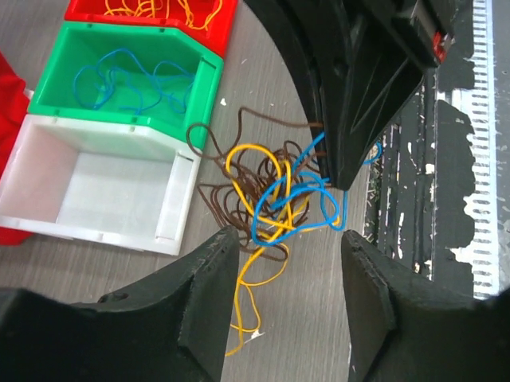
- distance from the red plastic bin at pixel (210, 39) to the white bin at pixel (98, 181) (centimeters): 22.1
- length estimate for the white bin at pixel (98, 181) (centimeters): 18.6
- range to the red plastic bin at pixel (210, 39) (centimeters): 41.1
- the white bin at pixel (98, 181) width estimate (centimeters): 12.0
